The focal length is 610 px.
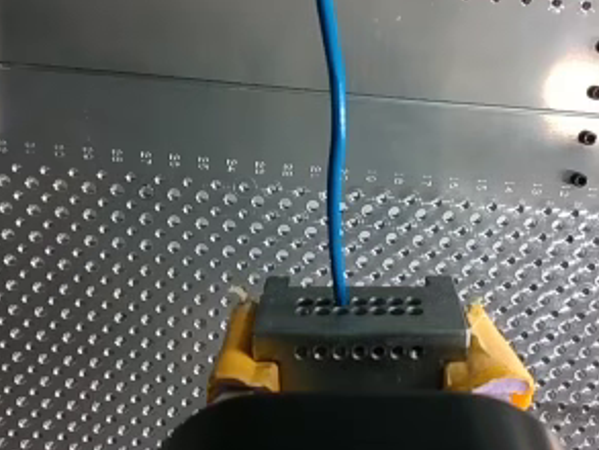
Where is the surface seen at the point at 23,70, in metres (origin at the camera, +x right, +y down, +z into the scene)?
(-0.185, -0.104, 0.435)

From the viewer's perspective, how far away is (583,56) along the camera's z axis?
0.41 m

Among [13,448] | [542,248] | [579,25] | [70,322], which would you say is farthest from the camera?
[13,448]

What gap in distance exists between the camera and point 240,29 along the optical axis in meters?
0.42

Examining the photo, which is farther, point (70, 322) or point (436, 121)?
point (70, 322)

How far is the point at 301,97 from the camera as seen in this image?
426mm

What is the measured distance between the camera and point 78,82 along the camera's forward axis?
1.426 feet

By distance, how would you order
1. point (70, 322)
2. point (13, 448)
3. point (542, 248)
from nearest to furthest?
point (542, 248) → point (70, 322) → point (13, 448)

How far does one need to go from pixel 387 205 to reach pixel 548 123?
4.94 inches

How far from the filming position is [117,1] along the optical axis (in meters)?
0.42

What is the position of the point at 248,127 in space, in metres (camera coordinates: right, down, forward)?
(-0.035, -0.068, 0.435)

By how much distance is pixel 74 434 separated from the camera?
515 mm

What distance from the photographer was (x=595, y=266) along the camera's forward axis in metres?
0.45

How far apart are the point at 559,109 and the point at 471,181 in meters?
0.08

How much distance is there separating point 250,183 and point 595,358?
30.1 cm

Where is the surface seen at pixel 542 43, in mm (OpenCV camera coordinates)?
(163, -121, 405)

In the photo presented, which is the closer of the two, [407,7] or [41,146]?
[407,7]

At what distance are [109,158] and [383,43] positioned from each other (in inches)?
8.14

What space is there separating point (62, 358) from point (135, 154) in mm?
176

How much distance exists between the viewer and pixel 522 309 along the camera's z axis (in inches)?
18.07

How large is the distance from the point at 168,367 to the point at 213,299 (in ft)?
0.23

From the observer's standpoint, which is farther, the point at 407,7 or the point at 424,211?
the point at 424,211

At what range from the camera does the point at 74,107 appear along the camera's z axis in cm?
44.0
